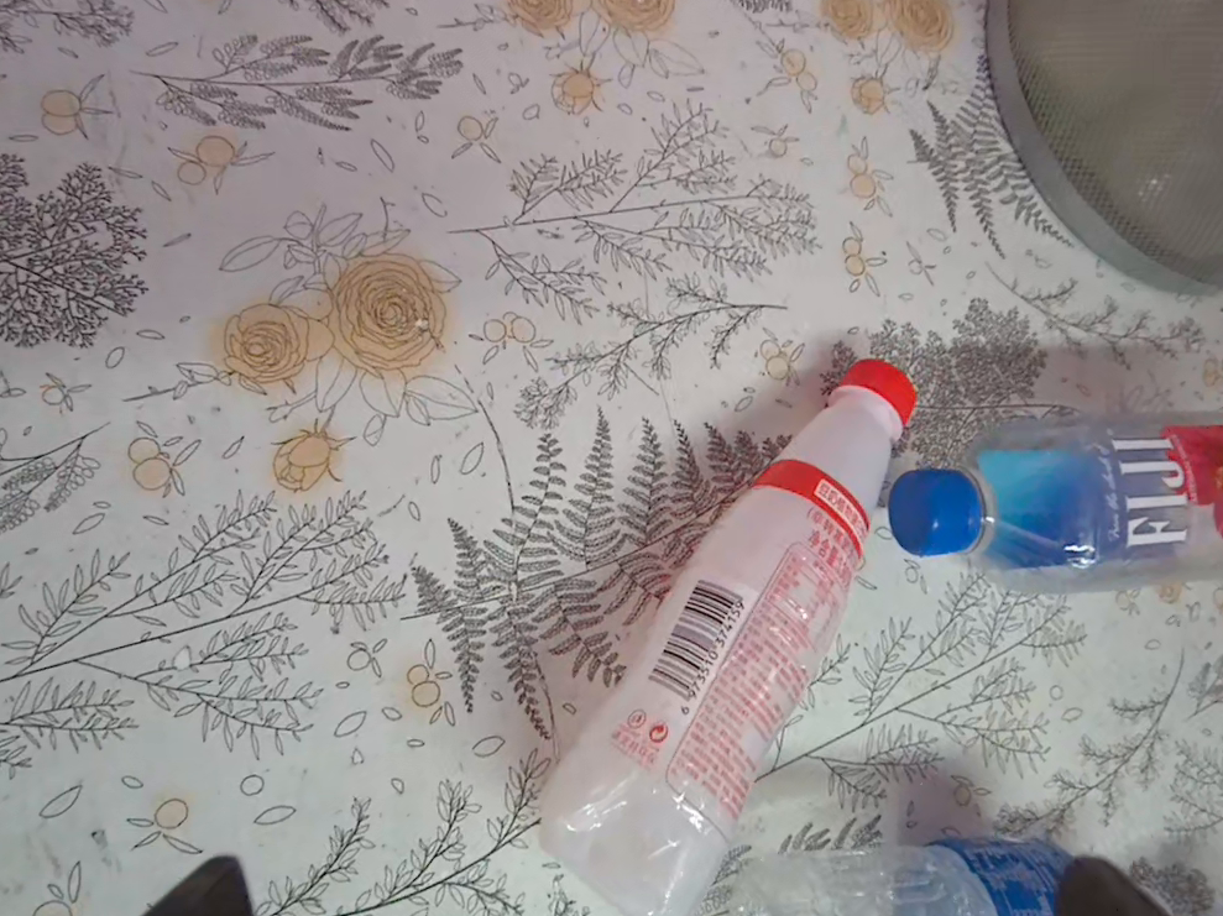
<question>From the image, estimate how long the bottle at (643, 801) really is. Answer in centimetres. Round it.</question>
<answer>Maybe 20 cm.</answer>
<question>Let me know whether the bottle at (643, 801) exceeds 2 cm in width.</question>
<answer>yes</answer>
<question>Depth to the bottle at (643, 801), please. Answer in centimetres. Round it.</question>
<answer>I'd say 23 cm.</answer>
